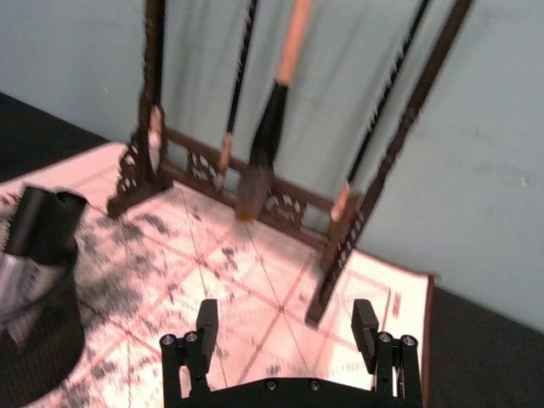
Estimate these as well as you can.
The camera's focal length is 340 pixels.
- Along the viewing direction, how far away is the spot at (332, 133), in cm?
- Somewhere near 39.2 cm.
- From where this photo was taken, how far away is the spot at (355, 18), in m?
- Around 0.333 m.
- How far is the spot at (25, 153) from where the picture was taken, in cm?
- Somewhere near 45.2 cm.
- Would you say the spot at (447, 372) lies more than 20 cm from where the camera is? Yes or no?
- yes
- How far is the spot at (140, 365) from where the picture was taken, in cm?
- 26.2 cm.
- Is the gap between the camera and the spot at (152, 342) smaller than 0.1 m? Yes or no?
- no
